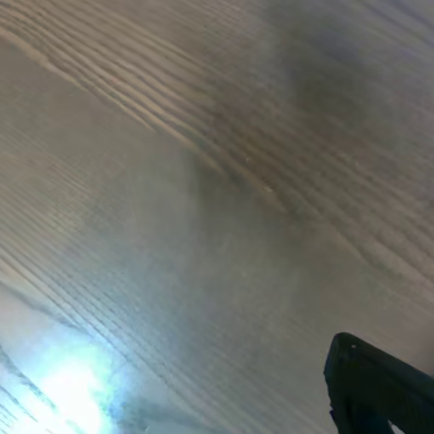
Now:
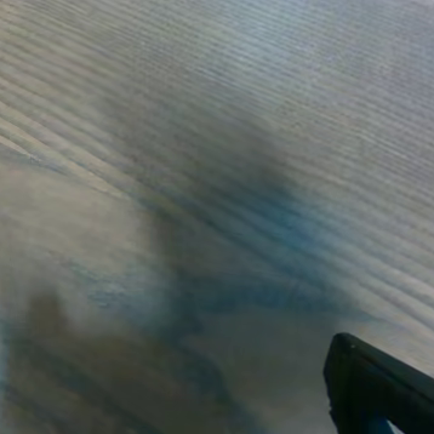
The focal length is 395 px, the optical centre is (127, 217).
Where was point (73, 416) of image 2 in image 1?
out of view
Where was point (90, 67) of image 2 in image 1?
[113, 270]
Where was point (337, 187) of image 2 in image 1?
[236, 367]
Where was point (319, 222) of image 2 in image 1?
[220, 386]
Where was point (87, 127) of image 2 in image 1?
[107, 311]
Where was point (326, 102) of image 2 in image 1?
[246, 312]
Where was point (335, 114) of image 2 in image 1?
[249, 321]
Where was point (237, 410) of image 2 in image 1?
out of view
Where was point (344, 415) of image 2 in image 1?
on the gripper
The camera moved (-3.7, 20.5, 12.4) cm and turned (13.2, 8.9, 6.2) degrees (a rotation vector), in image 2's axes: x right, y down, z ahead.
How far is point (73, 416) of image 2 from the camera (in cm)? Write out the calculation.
In image 1: out of view, so can't triangulate
Depth ~ 14.5 cm
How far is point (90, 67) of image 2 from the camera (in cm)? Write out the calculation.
In image 1: (113, 270)
Lens distortion: small
With the camera's turn undone = (113, 270) rotated by (-13.2, -8.9, -6.2) degrees = (59, 374)
Parallax in y = 374 - 67 = 307 px
Pixels from centre = 374 - 217 = 157 px
Depth = (focal length * move down - pixels from centre * move ahead) / parallax = (395 * 20.5 - 157 * 12.4) / 307 = (8097.5 - 1946.8) / 307 = 6150.7 / 307 = 20.0 cm
